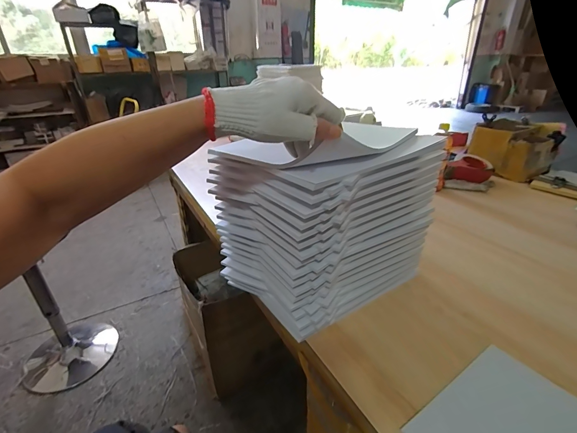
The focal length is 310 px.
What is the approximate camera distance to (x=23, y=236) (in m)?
0.268

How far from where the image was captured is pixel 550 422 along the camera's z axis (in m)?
0.369

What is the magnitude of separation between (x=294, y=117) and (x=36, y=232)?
0.259m

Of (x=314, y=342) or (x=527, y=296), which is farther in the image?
(x=527, y=296)

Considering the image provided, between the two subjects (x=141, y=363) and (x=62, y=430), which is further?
(x=141, y=363)

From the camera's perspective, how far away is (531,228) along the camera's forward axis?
766 mm

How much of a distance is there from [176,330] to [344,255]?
1312 mm

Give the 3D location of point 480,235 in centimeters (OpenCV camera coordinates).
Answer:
(45.1, 4.5, 72.4)

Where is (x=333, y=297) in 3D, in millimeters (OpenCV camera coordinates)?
(68, 124, 469)

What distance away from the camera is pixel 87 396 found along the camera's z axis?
3.965 feet

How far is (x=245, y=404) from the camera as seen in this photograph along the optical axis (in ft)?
3.875

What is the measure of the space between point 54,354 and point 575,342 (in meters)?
1.736

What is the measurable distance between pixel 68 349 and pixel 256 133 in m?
1.550

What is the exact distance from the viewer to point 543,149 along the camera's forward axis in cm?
98.2

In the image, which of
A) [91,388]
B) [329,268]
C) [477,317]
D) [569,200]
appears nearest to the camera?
[329,268]

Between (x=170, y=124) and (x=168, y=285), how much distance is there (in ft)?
5.417

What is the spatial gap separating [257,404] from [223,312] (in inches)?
18.03

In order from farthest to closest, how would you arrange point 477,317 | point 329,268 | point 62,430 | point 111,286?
1. point 111,286
2. point 62,430
3. point 477,317
4. point 329,268

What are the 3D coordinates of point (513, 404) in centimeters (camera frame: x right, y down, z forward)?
(29.2, 24.4, 40.0)

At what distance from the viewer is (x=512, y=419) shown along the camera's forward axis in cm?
38.7

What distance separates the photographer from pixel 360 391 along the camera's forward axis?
1.280 ft

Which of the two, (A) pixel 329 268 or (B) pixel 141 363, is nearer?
(A) pixel 329 268

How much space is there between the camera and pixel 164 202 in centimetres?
264.0
